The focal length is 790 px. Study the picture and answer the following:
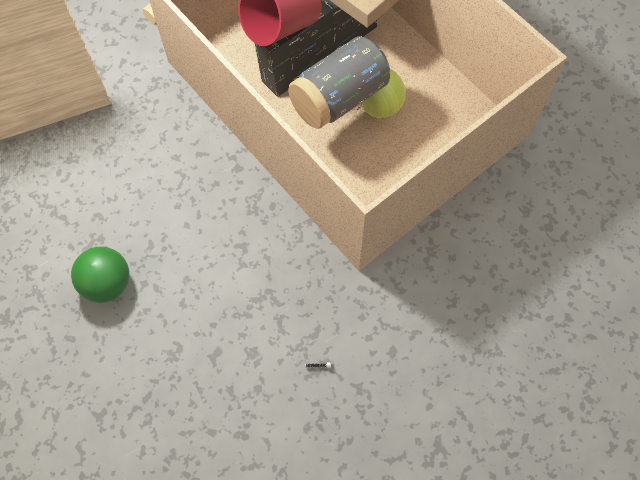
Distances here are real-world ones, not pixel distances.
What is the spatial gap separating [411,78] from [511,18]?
191 mm

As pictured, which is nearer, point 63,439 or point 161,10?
point 63,439

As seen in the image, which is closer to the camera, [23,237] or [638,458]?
[638,458]

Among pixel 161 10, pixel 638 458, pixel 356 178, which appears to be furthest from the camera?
pixel 356 178

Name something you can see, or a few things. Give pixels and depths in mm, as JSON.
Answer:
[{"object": "ball", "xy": [100, 274], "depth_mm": 908}]

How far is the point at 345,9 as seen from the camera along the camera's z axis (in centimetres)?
99.6

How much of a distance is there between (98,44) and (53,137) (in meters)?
0.15

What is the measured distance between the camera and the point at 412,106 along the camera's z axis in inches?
41.73

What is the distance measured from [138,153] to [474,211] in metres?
0.44

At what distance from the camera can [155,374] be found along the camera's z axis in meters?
0.93

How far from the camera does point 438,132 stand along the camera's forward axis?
104.4 centimetres

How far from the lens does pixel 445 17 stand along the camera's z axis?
3.366 ft

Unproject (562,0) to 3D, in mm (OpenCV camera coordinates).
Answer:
(345, -340, 1128)

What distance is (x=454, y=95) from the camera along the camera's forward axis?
1066 mm

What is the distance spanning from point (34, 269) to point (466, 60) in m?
0.61

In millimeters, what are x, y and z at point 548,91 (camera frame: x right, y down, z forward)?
(272, -177, 945)

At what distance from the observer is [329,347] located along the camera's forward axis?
93.8 centimetres

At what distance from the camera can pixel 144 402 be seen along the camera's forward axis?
0.92 metres
